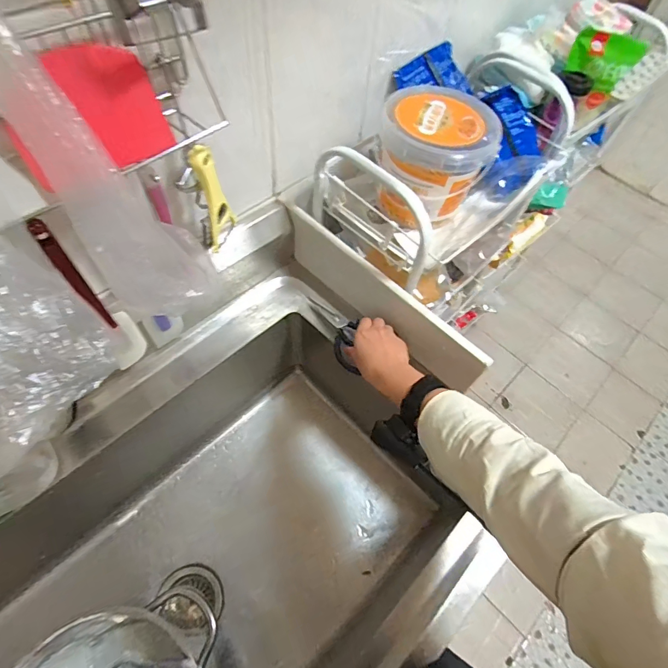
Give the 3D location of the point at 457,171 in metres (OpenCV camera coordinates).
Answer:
(0.180, -0.237, 0.585)

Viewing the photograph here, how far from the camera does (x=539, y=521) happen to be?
299mm

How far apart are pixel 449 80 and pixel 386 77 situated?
0.428ft

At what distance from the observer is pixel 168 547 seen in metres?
0.69

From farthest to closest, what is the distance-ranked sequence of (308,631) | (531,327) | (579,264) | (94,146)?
(579,264), (531,327), (308,631), (94,146)

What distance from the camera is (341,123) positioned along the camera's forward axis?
2.206 ft

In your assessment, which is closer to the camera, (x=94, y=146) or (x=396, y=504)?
(x=94, y=146)

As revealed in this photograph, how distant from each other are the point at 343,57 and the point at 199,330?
47.2cm

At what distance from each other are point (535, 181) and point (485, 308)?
952mm

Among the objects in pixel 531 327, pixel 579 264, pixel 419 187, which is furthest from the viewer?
pixel 579 264

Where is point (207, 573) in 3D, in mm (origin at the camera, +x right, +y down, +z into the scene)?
(-213, 403, 675)

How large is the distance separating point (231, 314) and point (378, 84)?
1.494 feet

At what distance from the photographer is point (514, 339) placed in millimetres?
1586

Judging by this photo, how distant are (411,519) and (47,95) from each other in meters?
0.76

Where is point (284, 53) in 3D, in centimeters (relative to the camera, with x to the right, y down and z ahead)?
(-6.3, -35.6, 50.9)

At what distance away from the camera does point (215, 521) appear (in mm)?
720

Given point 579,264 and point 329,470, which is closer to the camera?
point 329,470

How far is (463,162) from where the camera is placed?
0.58 metres

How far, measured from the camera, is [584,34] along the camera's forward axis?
0.69m

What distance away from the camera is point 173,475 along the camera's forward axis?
75.0 cm

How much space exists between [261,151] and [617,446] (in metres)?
1.51

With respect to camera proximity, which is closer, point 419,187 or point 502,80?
point 419,187

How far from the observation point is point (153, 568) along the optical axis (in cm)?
66.9
